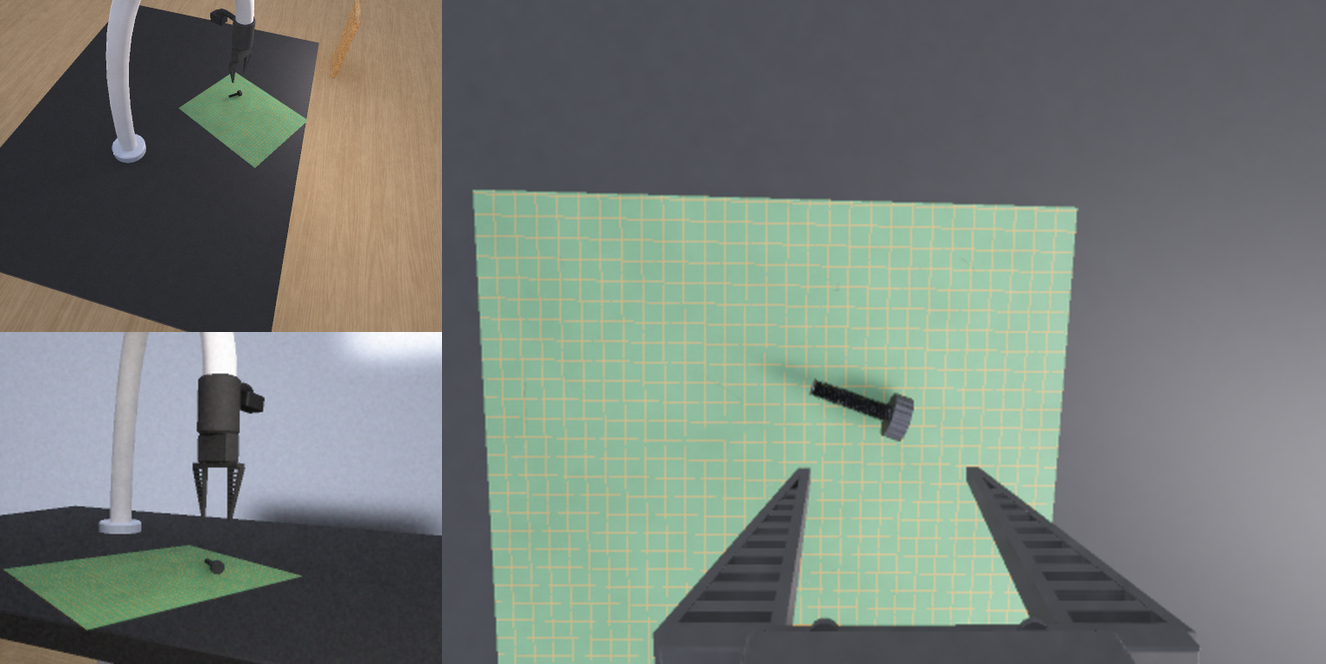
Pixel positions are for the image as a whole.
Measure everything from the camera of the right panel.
How far from the camera would you say the surface at (999, 36) is, in cm? A rough figure will do. Answer: Approx. 22 centimeters.
Say how far the bolt at (890, 413) is from the surface at (1073, 106). (in cm) A rough figure will do. Answer: Approx. 15 centimeters.
depth from camera for the bolt at (890, 413)
(in cm) A rough figure will do. Answer: Approx. 23 centimeters.
Say the depth of the surface at (1111, 416). (in cm) A rough figure will do. Answer: Approx. 25 centimeters.
I'm checking: the surface at (667, 106) further than 50 centimeters from the camera? Return a boolean. Answer: False
what is distance between the surface at (1323, 348) and the surface at (667, 106)
(in cm) A rough figure will do. Answer: Approx. 31 centimeters.
I want to know how far the surface at (1323, 348) is from the camera. (in cm) A rough figure will do. Answer: Approx. 26 centimeters.
